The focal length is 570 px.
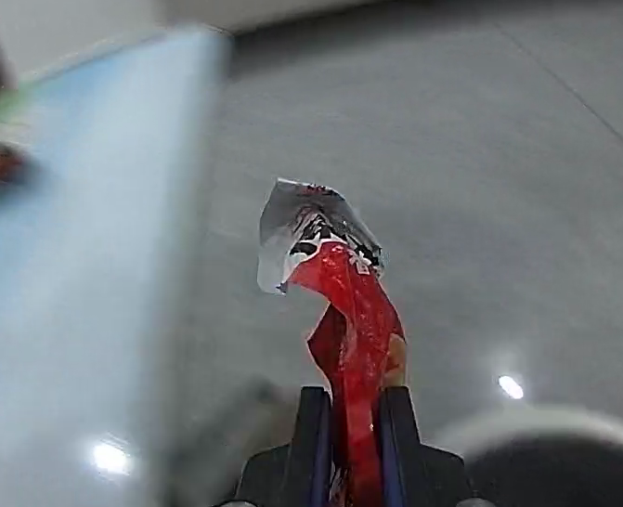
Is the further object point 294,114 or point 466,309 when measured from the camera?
point 294,114

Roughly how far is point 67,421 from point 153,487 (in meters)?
0.053

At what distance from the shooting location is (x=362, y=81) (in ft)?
4.344

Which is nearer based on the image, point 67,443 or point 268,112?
point 67,443

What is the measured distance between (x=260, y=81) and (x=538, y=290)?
93.8cm

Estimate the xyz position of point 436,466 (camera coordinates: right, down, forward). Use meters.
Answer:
(0.020, 0.035, 0.088)

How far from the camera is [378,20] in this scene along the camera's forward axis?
5.170ft

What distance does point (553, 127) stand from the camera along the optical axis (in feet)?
3.467

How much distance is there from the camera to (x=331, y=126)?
1.204 metres

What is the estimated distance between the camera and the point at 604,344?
0.696 metres

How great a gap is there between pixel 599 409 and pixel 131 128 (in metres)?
0.617

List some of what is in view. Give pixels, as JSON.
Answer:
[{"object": "red snack wrapper", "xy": [351, 329]}]

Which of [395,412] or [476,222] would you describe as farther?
[476,222]

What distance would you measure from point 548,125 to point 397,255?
46.1 cm

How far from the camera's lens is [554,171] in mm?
961

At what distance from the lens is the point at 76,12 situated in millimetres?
1607

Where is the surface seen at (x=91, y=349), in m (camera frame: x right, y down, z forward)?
(-0.099, 0.043, 0.241)

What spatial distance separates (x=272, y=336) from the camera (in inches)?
32.86
